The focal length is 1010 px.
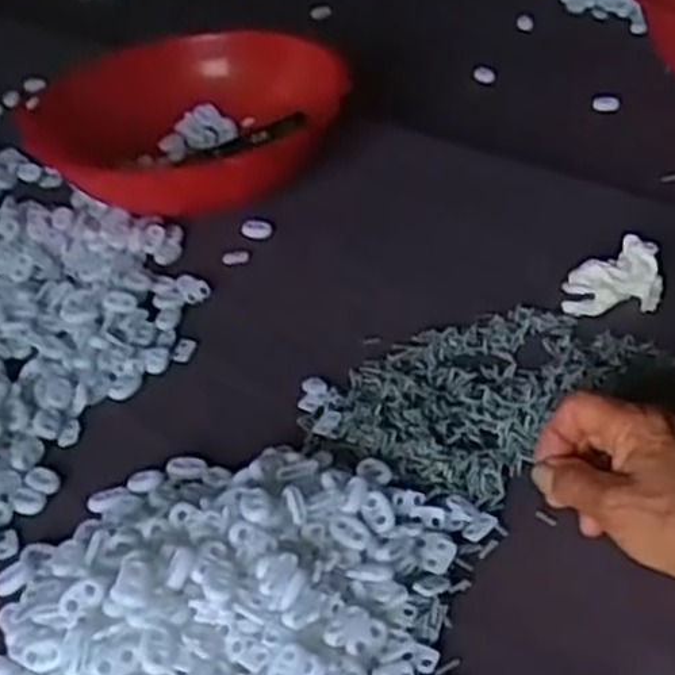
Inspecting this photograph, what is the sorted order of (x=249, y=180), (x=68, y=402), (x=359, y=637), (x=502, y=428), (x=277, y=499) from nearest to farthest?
(x=359, y=637) < (x=277, y=499) < (x=502, y=428) < (x=68, y=402) < (x=249, y=180)

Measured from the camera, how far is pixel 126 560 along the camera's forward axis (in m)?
0.472

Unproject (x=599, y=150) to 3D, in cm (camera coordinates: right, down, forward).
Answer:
(24.2, -17.3, 92.7)

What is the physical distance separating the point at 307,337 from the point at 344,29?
58.1 cm

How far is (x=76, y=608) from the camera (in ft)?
1.534

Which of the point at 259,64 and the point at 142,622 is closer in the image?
the point at 142,622

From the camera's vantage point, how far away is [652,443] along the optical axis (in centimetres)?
45.4

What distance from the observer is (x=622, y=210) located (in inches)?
29.85

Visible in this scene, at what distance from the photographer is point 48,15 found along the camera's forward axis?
1176mm

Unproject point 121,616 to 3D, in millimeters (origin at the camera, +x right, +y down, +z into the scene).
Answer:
(-96, 124, 456)

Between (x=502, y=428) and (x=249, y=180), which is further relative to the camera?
(x=249, y=180)

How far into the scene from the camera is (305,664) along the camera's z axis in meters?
0.436

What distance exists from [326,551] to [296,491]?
3.6cm

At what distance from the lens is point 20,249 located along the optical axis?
76.3 cm

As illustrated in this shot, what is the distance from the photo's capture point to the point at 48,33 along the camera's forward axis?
113.6 centimetres

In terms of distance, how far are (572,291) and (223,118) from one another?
1.249 feet

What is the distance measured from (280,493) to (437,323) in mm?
189

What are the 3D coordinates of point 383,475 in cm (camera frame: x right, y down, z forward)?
(2.4, 7.2, 53.0)

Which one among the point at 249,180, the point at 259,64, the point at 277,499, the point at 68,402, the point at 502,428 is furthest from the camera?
the point at 259,64

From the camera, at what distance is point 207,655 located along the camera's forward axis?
0.446m

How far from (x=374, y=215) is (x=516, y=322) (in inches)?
6.20

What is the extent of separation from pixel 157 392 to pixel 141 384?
14mm

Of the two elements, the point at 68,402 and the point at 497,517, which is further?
the point at 68,402
